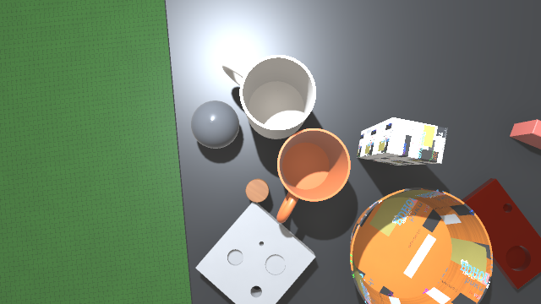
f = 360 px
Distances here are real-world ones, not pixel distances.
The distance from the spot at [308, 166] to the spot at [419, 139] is 15.6 cm.
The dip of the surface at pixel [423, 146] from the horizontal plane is 0 deg.
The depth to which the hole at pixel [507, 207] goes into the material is 0.8 cm.
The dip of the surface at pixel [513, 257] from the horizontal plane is 0 deg.
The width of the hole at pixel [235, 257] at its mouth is 2.0 cm.
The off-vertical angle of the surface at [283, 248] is 90 deg.
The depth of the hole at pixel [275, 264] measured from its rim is 0.3 cm.
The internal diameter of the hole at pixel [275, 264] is 2.5 cm.
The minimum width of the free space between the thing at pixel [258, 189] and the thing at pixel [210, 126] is 5.3 cm.
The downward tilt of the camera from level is 87 deg.
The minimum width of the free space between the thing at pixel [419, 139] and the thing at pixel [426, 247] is 2.6 cm.
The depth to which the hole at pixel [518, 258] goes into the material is 1.0 cm.
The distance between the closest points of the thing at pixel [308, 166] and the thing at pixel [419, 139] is 2.9 cm.
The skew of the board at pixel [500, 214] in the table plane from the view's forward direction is 36 deg.
